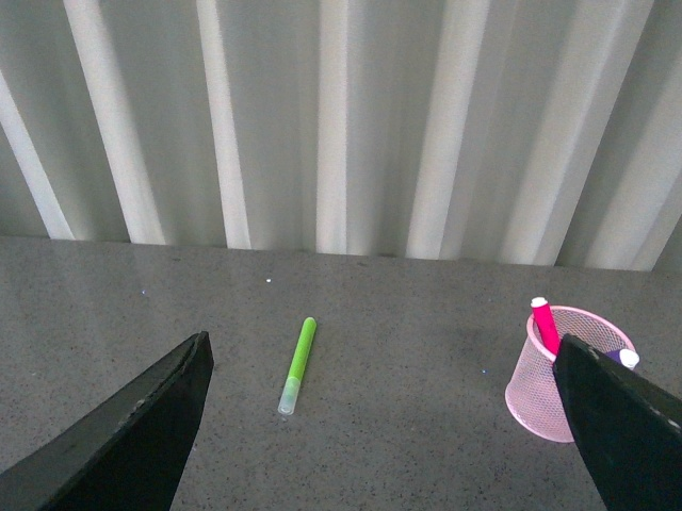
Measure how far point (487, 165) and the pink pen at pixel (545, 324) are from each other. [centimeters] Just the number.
32.8

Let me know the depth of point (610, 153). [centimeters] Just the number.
61.3

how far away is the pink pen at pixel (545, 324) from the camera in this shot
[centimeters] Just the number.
36.2

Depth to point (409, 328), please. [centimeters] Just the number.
53.3

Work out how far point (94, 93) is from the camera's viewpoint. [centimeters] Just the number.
55.0

